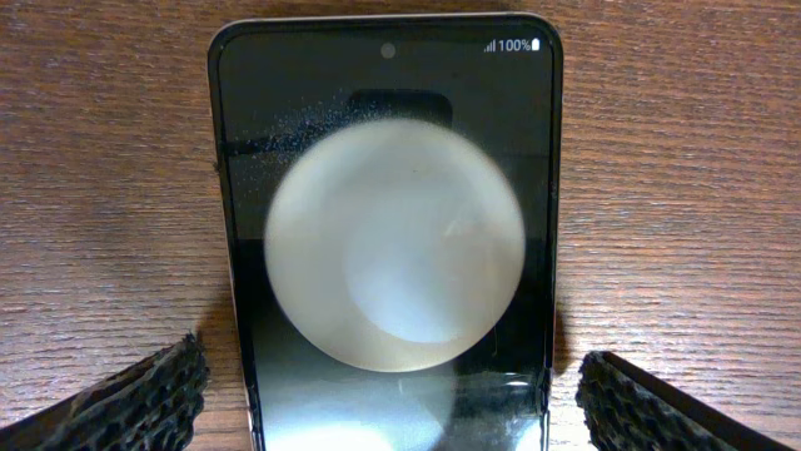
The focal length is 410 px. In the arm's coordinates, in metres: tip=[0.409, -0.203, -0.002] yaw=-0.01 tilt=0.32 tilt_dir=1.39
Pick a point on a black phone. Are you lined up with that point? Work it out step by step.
Black phone: at (389, 251)
Where the gripper would land: (397, 370)
Gap right in the picture ≈ -0.002 m
Gap up in the picture ≈ 0.029 m
Picture right, in the arm's axes = (cos(yaw), sin(yaw)) = (cos(-0.01), sin(-0.01)) = (1.000, -0.010)
Picture up, in the arm's axes = (-sin(yaw), cos(yaw)) = (0.010, 1.000)
Move = gap right × picture right + gap up × picture up = -0.002 × (1.000, -0.010) + 0.029 × (0.010, 1.000) = (-0.002, 0.029) m
Target = tip + move = (0.409, -0.203) + (-0.002, 0.029) = (0.407, -0.174) m
Distance to move = √((-0.002)² + 0.029²) = 0.029 m
Lined up (within 0.02 m)? 0.029 ≥ 0.02, so no
